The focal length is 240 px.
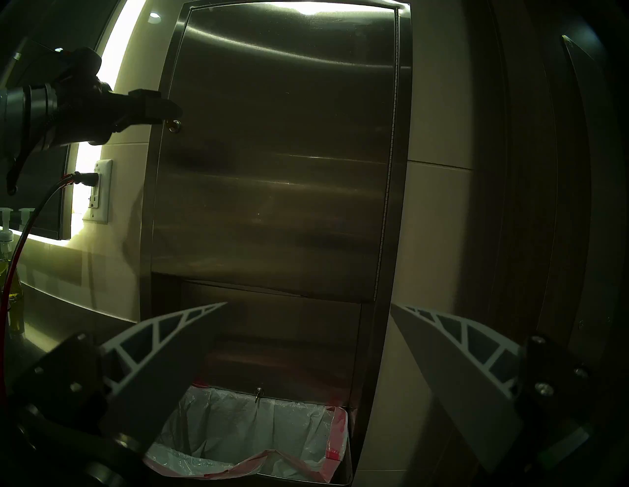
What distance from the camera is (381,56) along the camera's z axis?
35.0 centimetres

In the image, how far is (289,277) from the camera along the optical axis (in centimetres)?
39.7

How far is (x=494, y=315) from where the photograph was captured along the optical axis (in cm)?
38.0

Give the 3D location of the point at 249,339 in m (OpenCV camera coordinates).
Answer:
(-0.113, 0.181, 0.432)

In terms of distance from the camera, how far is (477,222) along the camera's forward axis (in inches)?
15.20

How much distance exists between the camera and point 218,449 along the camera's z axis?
0.565 m

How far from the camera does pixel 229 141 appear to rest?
14.75 inches

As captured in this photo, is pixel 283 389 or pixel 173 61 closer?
pixel 173 61

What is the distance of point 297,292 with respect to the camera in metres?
0.403

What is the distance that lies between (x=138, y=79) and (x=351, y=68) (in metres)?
0.391

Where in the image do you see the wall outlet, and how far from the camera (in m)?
[100,190], 0.390 m

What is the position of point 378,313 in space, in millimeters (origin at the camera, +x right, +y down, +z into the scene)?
(116, 122, 398)

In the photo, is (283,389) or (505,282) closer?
(505,282)

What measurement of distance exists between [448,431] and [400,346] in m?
0.263

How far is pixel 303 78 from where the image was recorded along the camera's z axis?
36.0 centimetres

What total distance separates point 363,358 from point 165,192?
0.464m

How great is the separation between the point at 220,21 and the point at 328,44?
206mm
